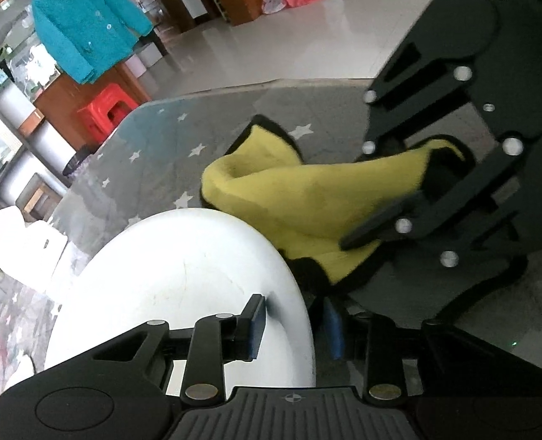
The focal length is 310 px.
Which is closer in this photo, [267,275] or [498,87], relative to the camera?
[498,87]

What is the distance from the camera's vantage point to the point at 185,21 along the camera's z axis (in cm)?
441.4

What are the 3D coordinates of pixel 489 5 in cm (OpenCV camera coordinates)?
(9.4, -9.7, 8.7)

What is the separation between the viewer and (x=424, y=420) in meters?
0.05

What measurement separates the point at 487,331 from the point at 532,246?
6.5 cm

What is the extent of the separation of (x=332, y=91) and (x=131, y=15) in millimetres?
1775

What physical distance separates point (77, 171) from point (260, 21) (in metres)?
2.73

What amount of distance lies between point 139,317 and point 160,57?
15.491ft

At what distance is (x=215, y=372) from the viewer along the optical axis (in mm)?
72

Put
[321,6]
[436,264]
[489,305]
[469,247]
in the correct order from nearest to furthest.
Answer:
[469,247]
[489,305]
[436,264]
[321,6]

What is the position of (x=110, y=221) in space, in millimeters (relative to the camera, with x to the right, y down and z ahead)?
(-195, 0, 344)

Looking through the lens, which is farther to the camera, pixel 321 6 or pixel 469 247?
pixel 321 6

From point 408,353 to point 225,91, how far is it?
1.363 ft

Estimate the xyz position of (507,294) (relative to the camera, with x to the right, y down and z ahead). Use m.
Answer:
(0.128, 0.040, 0.130)

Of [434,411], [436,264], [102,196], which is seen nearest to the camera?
[434,411]

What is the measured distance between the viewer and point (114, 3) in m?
1.29

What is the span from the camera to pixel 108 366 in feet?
0.22

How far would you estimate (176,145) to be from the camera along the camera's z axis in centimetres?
37.7

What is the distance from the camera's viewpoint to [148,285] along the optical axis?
0.22m

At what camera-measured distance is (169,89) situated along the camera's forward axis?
9.303 feet

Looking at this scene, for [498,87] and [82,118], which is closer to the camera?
[498,87]

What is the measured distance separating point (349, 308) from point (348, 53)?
7.173 feet

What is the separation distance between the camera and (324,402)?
59 mm
